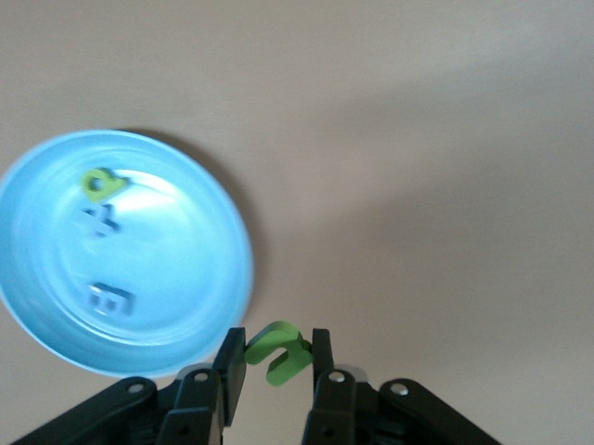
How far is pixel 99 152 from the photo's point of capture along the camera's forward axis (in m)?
0.27

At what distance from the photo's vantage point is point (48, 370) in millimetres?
328

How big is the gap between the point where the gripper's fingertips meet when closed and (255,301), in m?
0.15

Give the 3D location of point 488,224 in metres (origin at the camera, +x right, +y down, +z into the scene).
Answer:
(0.154, -0.001, 0.293)

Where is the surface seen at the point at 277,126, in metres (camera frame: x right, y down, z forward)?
(-0.017, -0.076, 0.274)

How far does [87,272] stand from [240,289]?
0.431 feet

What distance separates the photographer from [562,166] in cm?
28.1

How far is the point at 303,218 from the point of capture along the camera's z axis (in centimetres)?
29.1

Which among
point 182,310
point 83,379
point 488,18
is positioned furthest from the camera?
point 83,379

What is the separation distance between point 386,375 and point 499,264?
140 millimetres

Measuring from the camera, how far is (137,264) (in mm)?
297

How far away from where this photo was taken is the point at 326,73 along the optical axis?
26.5 centimetres

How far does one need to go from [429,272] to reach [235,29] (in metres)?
0.24

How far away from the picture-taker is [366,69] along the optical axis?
0.26 meters

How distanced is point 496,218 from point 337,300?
14.7cm

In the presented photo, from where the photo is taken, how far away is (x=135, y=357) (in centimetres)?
30.6

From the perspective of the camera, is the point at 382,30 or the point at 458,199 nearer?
the point at 382,30

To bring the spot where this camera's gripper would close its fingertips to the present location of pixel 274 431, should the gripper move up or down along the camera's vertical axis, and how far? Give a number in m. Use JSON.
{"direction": "down", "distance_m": 0.136}

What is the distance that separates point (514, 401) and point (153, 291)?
345 mm

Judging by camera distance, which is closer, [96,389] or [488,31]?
[488,31]

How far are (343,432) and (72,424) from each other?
7.0 centimetres

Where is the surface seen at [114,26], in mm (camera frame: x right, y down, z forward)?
(-134, -144, 257)

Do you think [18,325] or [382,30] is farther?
[18,325]

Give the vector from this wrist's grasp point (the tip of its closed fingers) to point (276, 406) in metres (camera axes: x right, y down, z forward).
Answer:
(-0.012, 0.108, 0.173)

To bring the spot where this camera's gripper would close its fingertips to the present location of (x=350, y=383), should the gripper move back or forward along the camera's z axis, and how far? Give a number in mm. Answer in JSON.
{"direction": "back", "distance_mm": 49}

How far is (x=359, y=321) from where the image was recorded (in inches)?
12.38

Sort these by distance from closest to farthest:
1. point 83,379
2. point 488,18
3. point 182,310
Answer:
1. point 488,18
2. point 182,310
3. point 83,379
